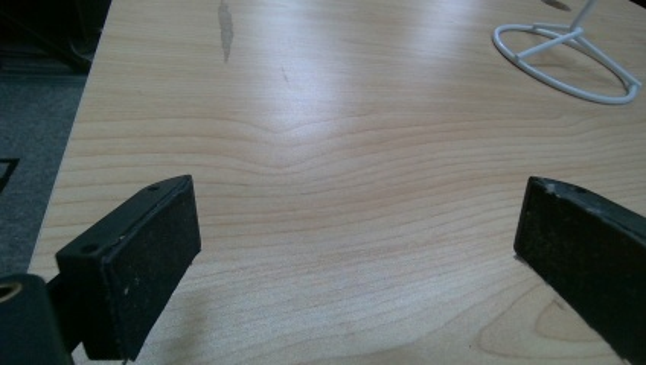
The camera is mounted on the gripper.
**Question:** Is pixel (x=374, y=330) nearer the camera than pixel (x=366, y=47), or is it the reverse? Use a full sentence.
**Answer:** Between pixel (x=374, y=330) and pixel (x=366, y=47), the one more in the foreground is pixel (x=374, y=330).

**Question:** Estimate, in the real 3D scene, the distance from pixel (x=105, y=82) to pixel (x=218, y=171). Use a full sentence.
**Answer:** The estimated distance from pixel (x=218, y=171) to pixel (x=105, y=82) is 88mm.

**Question:** Camera distance of pixel (x=238, y=277)? Use a full sentence.
**Answer:** The z-distance from the camera to pixel (x=238, y=277) is 129mm.

**Question:** Does pixel (x=267, y=318) appear closer to the camera than pixel (x=105, y=82) in this picture?
**Answer:** Yep.

**Question:** What's the additional depth of pixel (x=233, y=37) compared with pixel (x=218, y=171)? Use a full sentence.
**Answer:** Subtracting the depth of pixel (x=218, y=171) from that of pixel (x=233, y=37) gives 75mm.

**Question:** How far is pixel (x=267, y=318) away from pixel (x=233, y=37)? Use a full sentence.
**Answer:** The distance of pixel (x=267, y=318) from pixel (x=233, y=37) is about 196mm.

**Question:** Distance, pixel (x=366, y=47) to pixel (x=374, y=330)? Use a full sentence.
**Answer:** As the crow flies, pixel (x=366, y=47) to pixel (x=374, y=330) is 215mm.

